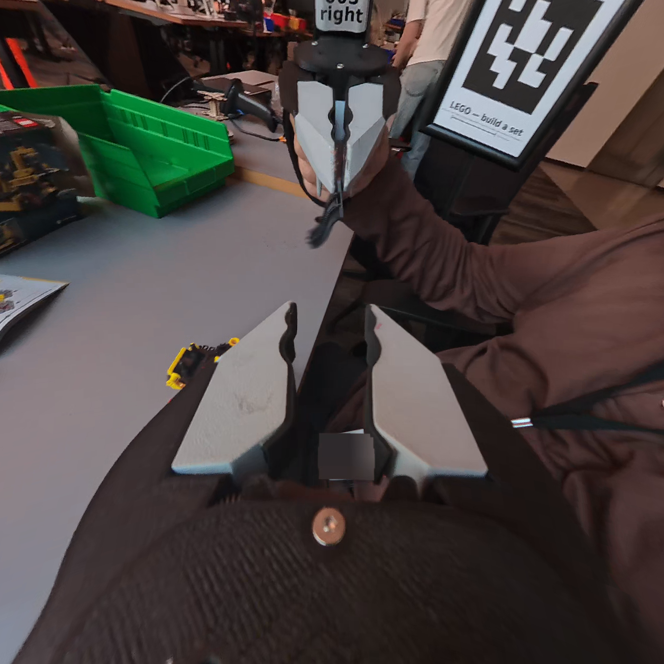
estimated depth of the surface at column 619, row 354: 24.3 centimetres
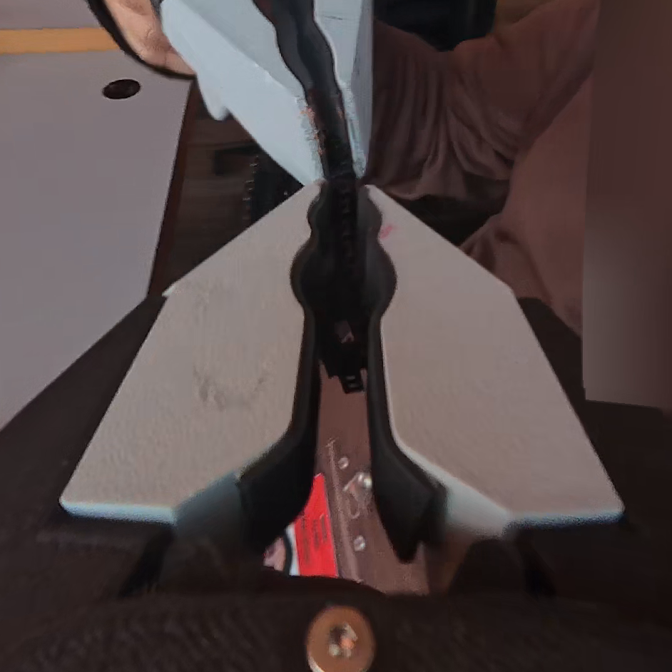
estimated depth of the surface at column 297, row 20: 15.6 centimetres
